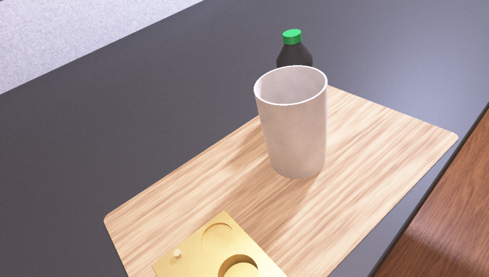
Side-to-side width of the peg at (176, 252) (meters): 0.009
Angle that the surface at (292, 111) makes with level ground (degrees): 90
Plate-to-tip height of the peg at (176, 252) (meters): 0.006
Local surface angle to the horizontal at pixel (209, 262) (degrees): 0
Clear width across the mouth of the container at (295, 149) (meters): 0.091
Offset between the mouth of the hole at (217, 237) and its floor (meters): 0.004
